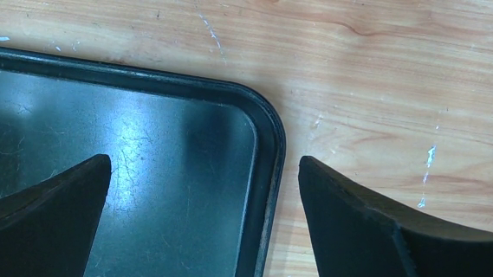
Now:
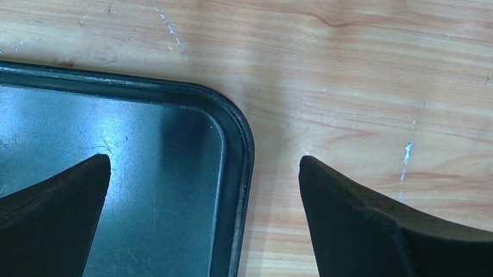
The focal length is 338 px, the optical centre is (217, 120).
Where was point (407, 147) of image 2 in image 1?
[430, 151]
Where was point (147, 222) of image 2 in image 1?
[182, 210]
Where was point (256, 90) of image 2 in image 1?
[288, 92]
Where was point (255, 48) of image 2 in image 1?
[288, 53]
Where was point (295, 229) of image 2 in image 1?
hidden
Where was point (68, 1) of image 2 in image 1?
[122, 6]
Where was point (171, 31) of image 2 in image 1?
[213, 35]
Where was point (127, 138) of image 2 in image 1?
[168, 131]
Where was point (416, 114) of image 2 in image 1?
[439, 120]
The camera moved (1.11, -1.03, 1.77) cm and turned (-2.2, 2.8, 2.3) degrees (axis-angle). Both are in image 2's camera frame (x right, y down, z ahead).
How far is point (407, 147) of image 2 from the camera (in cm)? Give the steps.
Same point in image 1: (430, 151)
Lens distortion: small
Corrected for the turn = (430, 151) rotated by (2.2, -2.8, -2.3) degrees = (408, 129)
Disparity in y = 129 − 147 = -18 px
Pixels from centre = 129 − 120 = 9 px
Depth = (focal length × move down − pixels from centre × move ahead) ÷ disparity = (338 × (-1.03) − 9 × 1.77) ÷ (-18) = (-348.14 − 15.93) ÷ (-18) = -364.07 ÷ (-18) = 20.2 cm
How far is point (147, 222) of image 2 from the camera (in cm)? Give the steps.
Same point in image 1: (182, 210)
Lens distortion: small
Corrected for the turn = (182, 210) rotated by (2.2, -2.8, -2.3) degrees = (169, 198)
Disparity in y = 198 − 222 = -24 px
Pixels from centre = 198 − 120 = 78 px
Depth = (focal length × move down − pixels from centre × move ahead) ÷ disparity = (338 × (-1.03) − 78 × 1.77) ÷ (-24) = (-348.14 − 138.06) ÷ (-24) = -486.2 ÷ (-24) = 20.3 cm
